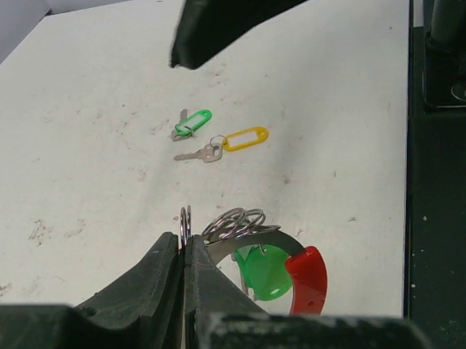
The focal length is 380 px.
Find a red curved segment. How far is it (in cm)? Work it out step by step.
Pixel: (304, 265)
Endpoints: (292, 282), (327, 279)
Size in the image = √((327 - 292)² + (282 - 279)²) = 35 px
Actual size ≈ 1.7 cm
Distance = focal length · actual size / size in the image = 380 · 1.7 / 35 = 18.5 cm
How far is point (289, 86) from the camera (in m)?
0.431
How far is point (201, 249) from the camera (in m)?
0.121
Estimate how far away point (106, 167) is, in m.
0.444
